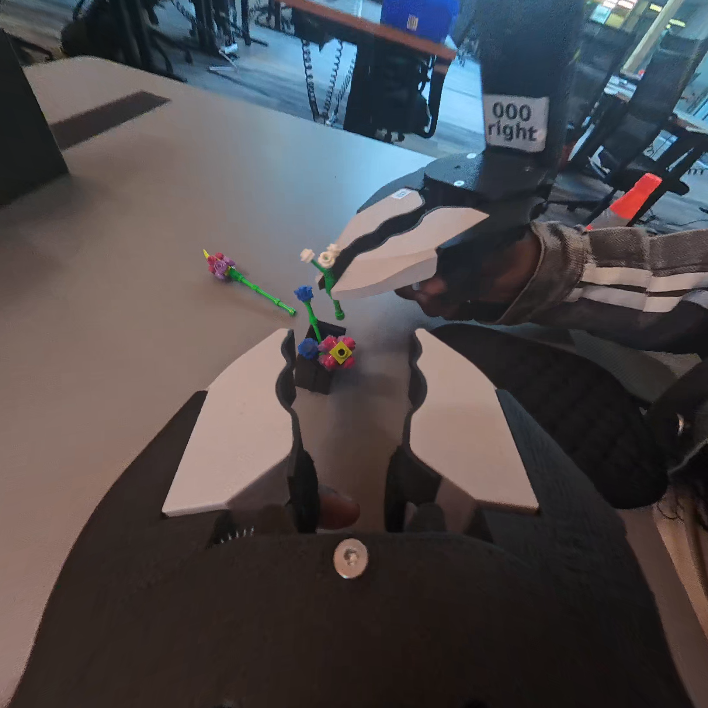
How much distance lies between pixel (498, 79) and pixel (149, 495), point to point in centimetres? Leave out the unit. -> 23.7
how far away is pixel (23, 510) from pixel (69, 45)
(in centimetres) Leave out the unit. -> 368.8
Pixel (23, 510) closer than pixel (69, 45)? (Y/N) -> Y
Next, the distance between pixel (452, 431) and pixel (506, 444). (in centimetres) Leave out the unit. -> 1.3
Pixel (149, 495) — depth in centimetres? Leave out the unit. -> 6.3
